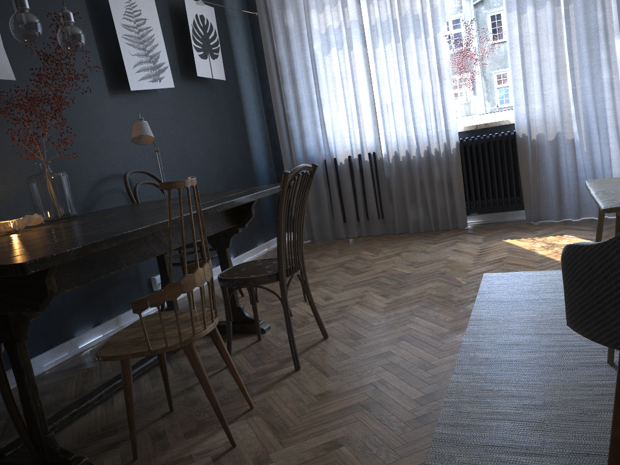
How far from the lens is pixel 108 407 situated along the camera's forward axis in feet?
7.02

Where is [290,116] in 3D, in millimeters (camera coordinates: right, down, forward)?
(-181, -1145, 4936)

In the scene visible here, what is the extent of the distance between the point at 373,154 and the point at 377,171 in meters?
0.15

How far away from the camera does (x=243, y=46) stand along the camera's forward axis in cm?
491

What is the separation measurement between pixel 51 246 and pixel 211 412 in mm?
834

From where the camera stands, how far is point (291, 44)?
4.77 metres

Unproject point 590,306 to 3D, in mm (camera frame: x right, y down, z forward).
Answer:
(619, 145, 1183)

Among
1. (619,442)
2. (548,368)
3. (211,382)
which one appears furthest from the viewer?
(211,382)

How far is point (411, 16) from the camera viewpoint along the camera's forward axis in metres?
4.31

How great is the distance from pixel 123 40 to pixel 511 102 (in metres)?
3.10

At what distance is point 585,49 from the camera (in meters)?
3.91

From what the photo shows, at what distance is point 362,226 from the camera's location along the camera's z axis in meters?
4.85

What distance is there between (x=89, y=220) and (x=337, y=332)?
123 centimetres

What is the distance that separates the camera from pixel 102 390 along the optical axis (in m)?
2.16

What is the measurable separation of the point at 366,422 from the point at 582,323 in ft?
2.50

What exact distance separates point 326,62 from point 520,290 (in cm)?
280

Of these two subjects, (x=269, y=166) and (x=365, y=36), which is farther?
(x=269, y=166)

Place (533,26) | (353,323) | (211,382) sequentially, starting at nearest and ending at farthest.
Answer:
(211,382), (353,323), (533,26)

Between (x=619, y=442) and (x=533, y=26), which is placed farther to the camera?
(x=533, y=26)

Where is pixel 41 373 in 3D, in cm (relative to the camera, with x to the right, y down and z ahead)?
(-133, 66, 266)

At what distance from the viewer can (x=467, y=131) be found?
14.8ft

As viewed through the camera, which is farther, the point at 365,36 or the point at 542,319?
the point at 365,36

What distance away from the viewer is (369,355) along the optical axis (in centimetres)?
223
